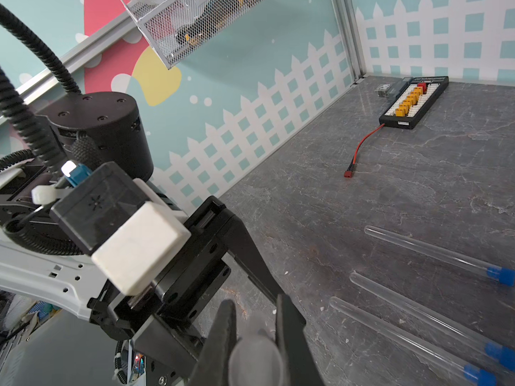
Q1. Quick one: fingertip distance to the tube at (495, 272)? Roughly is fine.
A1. 0.32 m

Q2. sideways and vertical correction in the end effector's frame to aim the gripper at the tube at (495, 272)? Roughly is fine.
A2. right 0.27 m, down 0.11 m

